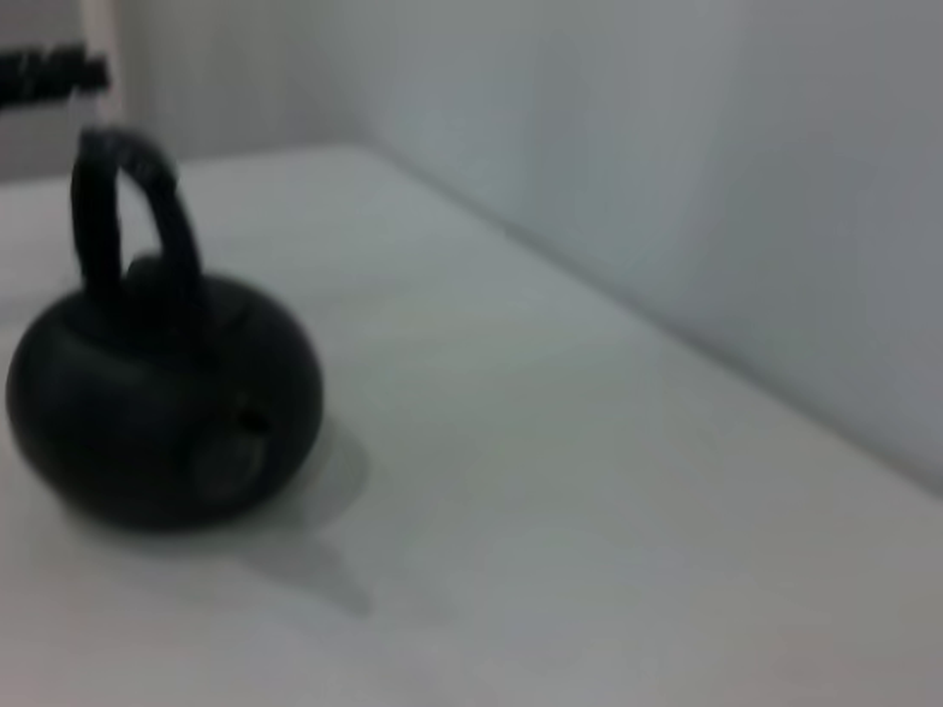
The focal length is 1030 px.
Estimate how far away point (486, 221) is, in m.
0.740
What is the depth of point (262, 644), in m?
0.382
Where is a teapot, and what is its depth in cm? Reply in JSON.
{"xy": [163, 413], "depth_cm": 38.9}
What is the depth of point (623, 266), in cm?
63.8
